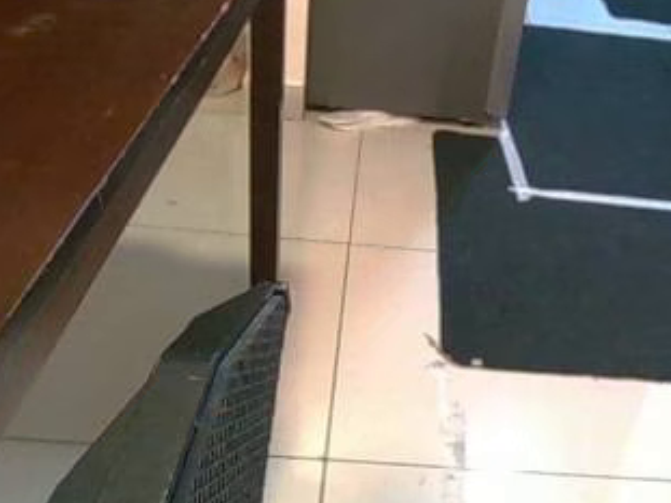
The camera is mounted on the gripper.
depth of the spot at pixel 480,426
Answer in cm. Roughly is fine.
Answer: 120 cm.
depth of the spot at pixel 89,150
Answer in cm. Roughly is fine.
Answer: 47 cm.
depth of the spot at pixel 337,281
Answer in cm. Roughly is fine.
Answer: 145 cm.
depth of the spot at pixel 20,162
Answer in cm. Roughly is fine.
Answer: 46 cm.
